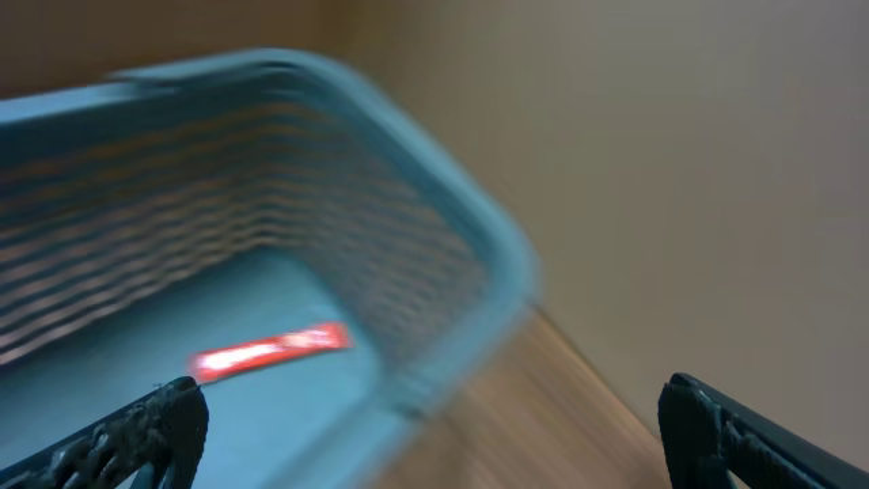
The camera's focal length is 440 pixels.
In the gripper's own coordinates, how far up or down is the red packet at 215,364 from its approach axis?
23.2 centimeters down
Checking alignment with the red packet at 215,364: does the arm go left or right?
left
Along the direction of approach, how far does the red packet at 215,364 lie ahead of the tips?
27.4 centimeters
